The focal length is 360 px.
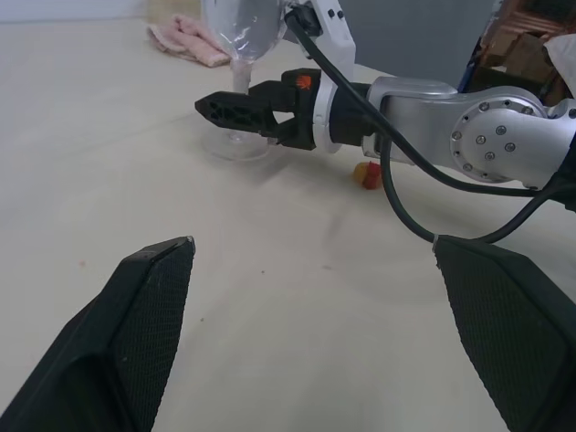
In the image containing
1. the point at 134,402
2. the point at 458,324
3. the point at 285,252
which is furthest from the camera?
the point at 285,252

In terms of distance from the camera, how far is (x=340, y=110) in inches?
10.54

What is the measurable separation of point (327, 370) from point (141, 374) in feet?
0.457

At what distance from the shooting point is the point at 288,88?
0.913 ft

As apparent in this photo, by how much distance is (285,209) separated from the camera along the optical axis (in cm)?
29.0

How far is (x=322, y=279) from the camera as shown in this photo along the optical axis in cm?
24.0

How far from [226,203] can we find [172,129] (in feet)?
0.431

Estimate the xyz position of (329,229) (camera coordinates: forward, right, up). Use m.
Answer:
(0.279, 0.031, -0.011)

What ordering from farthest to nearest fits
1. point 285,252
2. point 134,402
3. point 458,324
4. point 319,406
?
point 285,252 > point 319,406 > point 458,324 > point 134,402

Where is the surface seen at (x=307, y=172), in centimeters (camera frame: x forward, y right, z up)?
(34.1, 1.8, 4.1)

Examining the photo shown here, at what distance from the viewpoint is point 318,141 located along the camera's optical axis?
0.290 meters

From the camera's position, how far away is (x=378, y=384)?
0.185 metres

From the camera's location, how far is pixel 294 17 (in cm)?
23.9

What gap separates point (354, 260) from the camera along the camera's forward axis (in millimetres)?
258

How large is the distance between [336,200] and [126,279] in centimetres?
25.3

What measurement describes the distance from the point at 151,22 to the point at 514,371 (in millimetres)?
770

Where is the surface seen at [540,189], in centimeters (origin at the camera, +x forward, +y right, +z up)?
(24.1, 17.1, 1.8)

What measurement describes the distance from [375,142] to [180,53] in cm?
40.5

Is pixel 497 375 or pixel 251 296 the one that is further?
pixel 251 296

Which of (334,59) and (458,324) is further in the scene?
(334,59)

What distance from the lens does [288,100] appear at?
280 millimetres

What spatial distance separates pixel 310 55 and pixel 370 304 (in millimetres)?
167

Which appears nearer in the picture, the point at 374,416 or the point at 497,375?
the point at 497,375
